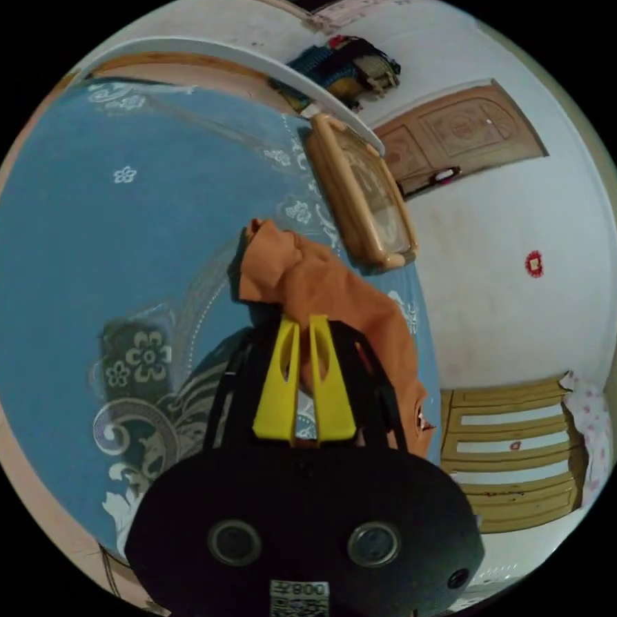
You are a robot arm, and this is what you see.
How much distance separates the camera from the point at 327,196 in millimeters? Return JSON. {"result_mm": 371}
What's the depth of the point at 343,236 in this frame in millimeters? Return JSON. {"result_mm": 378}
Please report the distance between the lens and the point at 179,378. Measure in millimeters. Return JSON. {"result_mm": 149}
What's the distance to the point at 239,251 from the camera position in millimeters? Return JSON. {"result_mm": 218}
What's the range from the camera to the point at 232,340 in millimeters? Return JSON. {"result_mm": 198}
What's the 3D distance the point at 327,196 to the point at 343,236 in millimeters? Return JSON. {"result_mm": 94}
Between the point at 177,423 and the point at 232,340, how far is it in millimeters? Return JSON. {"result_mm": 103}
